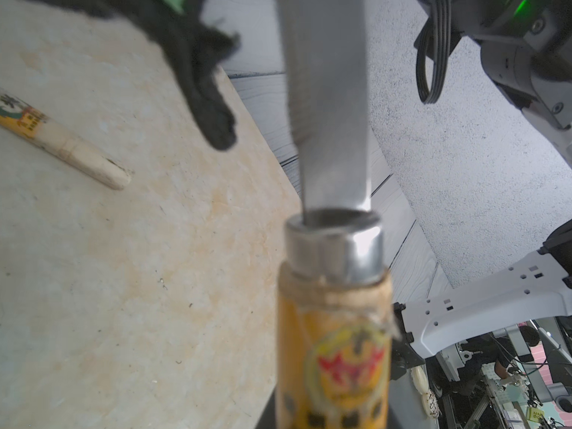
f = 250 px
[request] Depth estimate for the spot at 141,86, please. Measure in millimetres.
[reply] 359 mm
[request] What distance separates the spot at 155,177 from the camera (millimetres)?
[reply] 311 mm
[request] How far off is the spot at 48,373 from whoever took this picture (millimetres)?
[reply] 177 mm
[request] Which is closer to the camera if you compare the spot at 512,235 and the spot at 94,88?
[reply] the spot at 94,88
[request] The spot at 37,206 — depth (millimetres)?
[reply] 216 mm
